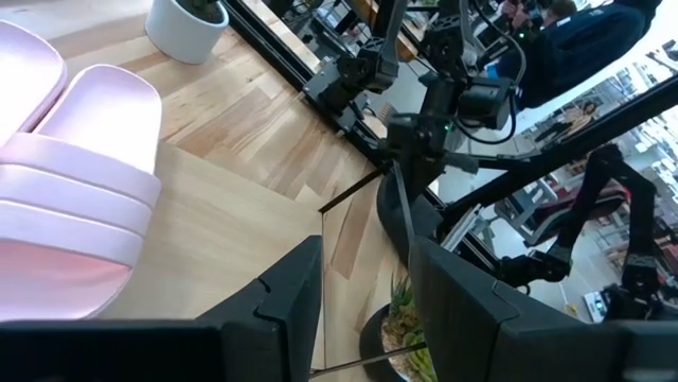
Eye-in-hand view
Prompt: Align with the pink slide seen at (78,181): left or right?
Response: left

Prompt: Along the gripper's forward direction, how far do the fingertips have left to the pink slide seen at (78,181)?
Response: 0.119 metres

